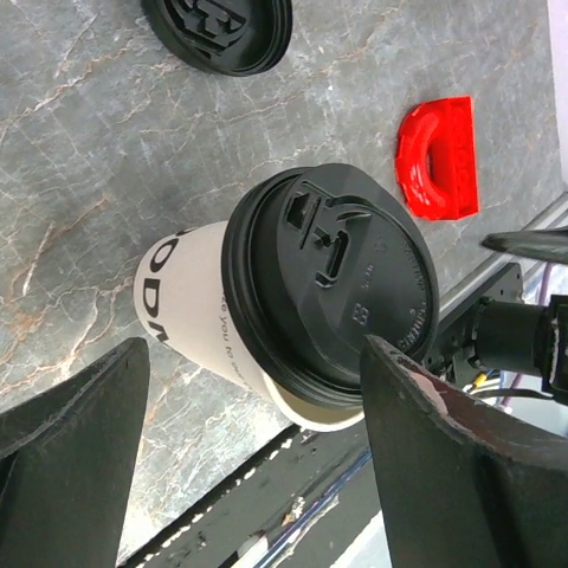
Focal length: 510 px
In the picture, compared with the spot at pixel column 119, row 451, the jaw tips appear higher.
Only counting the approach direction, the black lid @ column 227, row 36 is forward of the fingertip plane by 193 millimetres.
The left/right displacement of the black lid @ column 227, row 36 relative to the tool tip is 13 millimetres left.
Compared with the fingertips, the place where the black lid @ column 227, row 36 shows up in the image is higher.
